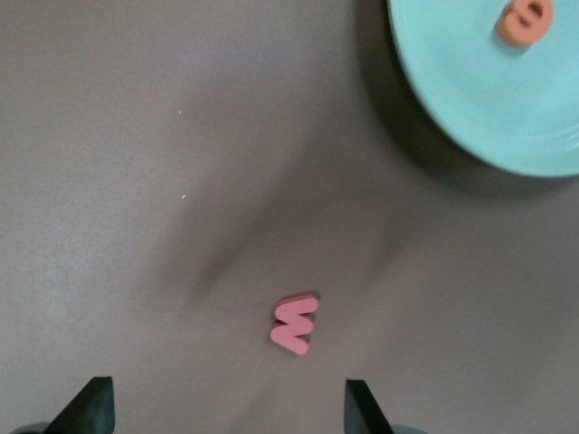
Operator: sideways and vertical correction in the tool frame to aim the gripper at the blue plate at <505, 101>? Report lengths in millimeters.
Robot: Move 149 millimeters right and 133 millimeters up.
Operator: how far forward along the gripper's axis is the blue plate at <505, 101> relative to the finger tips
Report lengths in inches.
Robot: That'd be 2.7 inches.
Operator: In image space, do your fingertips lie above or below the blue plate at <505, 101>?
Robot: In the shot, the fingertips are below the blue plate at <505, 101>.
